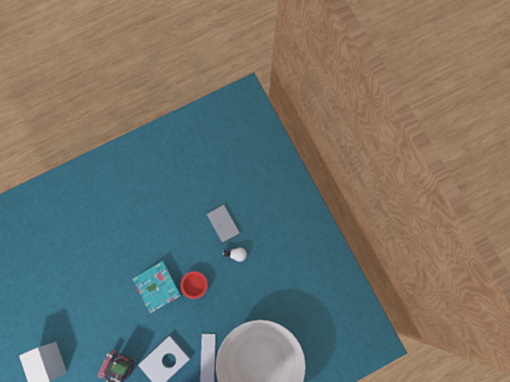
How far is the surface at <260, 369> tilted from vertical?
90°
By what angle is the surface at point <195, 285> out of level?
0°
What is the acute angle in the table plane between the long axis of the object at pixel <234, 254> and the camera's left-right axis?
5°
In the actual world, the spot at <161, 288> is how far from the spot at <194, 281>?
70 millimeters
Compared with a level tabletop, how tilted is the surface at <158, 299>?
17°
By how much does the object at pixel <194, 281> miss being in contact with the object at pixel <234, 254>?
57 millimeters
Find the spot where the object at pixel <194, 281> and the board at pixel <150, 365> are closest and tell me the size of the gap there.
87 millimeters
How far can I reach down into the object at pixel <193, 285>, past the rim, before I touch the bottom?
20 millimeters
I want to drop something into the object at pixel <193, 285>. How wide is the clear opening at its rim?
46 millimeters
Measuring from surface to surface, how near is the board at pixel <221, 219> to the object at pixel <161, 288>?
128 millimeters
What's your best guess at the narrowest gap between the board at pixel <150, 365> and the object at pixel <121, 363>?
9 millimeters
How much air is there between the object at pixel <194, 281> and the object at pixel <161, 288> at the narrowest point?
7 millimeters
